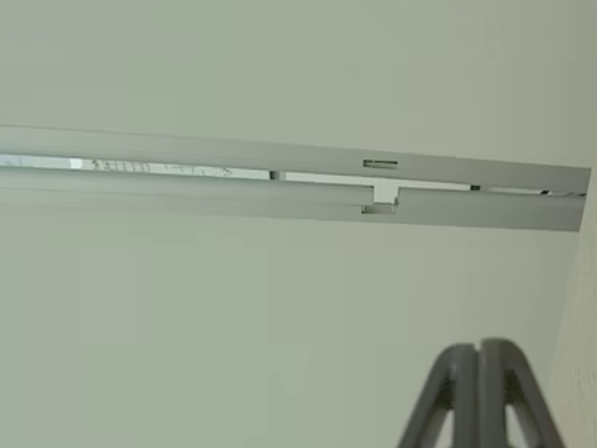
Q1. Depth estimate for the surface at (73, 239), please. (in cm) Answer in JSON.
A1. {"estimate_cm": 77.1}

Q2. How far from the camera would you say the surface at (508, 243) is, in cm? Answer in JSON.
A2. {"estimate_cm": 75.7}

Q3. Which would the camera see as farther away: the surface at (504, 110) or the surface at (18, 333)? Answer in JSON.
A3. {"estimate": "surface at (18, 333)"}

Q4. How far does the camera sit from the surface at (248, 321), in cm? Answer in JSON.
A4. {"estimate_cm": 80.3}

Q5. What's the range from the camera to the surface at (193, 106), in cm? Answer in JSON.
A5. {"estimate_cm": 71.7}

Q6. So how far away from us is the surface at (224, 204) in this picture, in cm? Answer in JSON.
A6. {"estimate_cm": 73.4}

